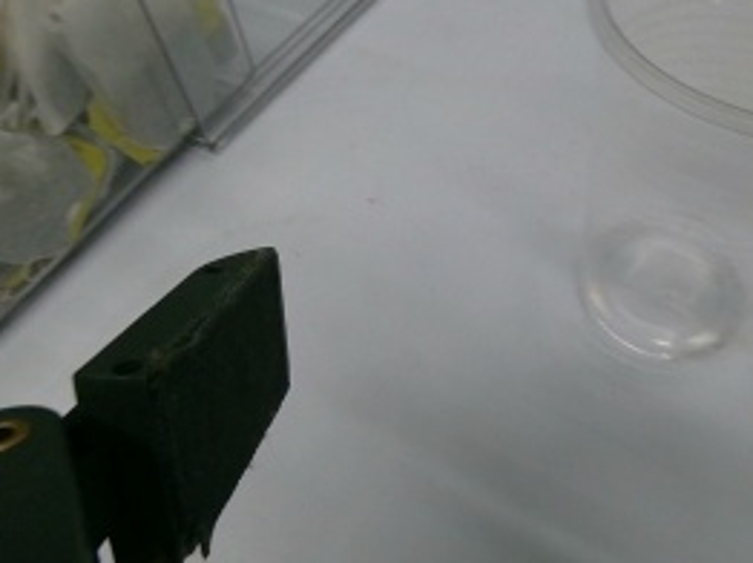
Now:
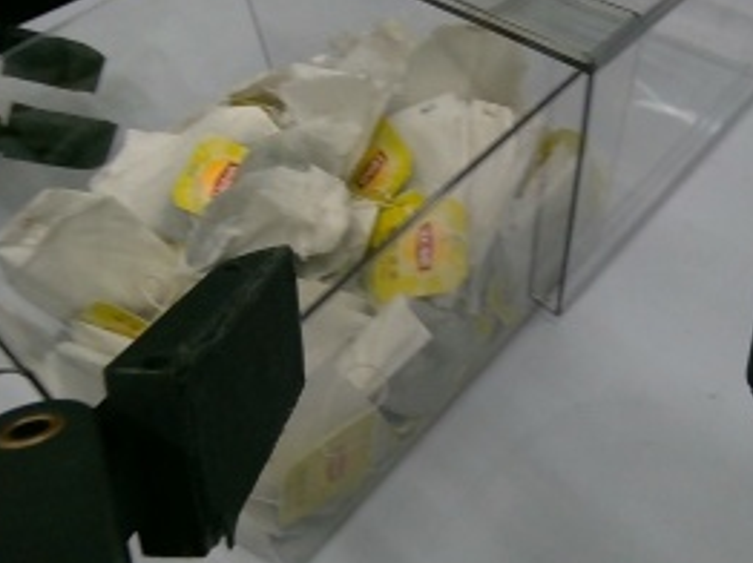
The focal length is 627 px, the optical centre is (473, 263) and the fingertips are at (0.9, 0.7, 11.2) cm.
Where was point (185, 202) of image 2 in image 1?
out of view
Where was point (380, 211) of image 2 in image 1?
out of view
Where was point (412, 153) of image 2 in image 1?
out of view
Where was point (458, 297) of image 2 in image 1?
[22, 113]
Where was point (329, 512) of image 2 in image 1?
out of view
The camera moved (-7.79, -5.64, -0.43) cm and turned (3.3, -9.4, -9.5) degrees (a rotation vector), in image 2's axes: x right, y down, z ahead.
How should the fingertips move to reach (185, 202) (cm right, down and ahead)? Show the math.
Match in image 1: out of view, so can't triangulate
Depth by eye ≈ 19.6 cm
Right of the camera = (x - centre x) × depth / focal length = (185 - 473) × 19.6 / 627 = -9.0 cm
Down from the camera = (y - centre y) × depth / focal length = (202 - 263) × 19.6 / 627 = -1.9 cm
Offset = (right, down, depth) - fingertips = (-9.0, -1.9, 19.6) - (0.9, 0.7, 11.2) = (-9.9, -2.6, 8.4) cm
Between the fingers? no
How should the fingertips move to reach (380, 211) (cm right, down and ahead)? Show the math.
Match in image 1: out of view, so can't triangulate
Depth by eye ≈ 19.5 cm
Right of the camera = (x - centre x) × depth / focal length = (380 - 473) × 19.5 / 627 = -2.9 cm
Down from the camera = (y - centre y) × depth / focal length = (211 - 263) × 19.5 / 627 = -1.6 cm
Offset = (right, down, depth) - fingertips = (-2.9, -1.6, 19.5) - (0.9, 0.7, 11.2) = (-3.8, -2.3, 8.3) cm
Between the fingers? no
